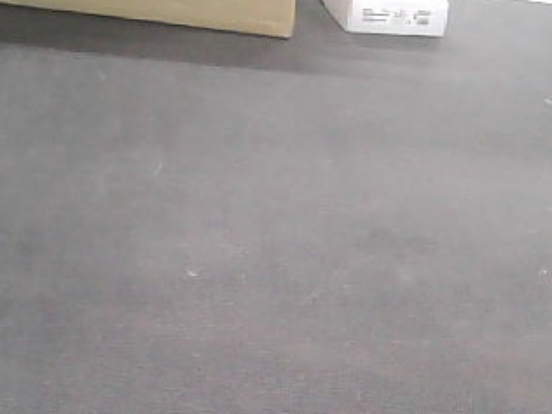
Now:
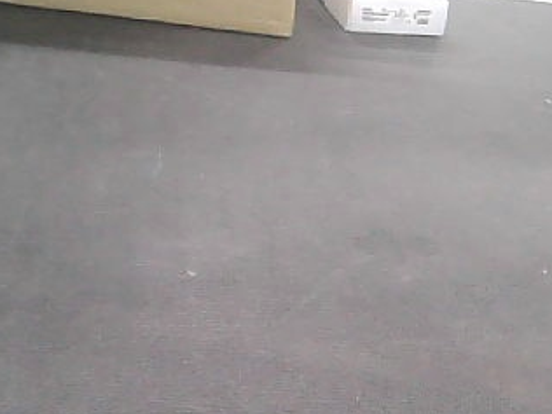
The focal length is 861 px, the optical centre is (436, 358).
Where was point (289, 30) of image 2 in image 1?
[288, 31]
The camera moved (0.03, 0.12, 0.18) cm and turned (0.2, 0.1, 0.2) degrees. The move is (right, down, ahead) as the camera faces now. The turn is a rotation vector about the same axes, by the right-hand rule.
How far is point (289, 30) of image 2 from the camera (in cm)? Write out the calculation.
Same point in image 1: (288, 31)
Lens distortion: small
With the camera's turn undone = (288, 31) rotated by (-0.2, -0.1, -0.2) degrees = (286, 35)
Parallax in y = 35 − 30 = 5 px, too small to triangulate
Estimated depth ≈ 98.0 cm
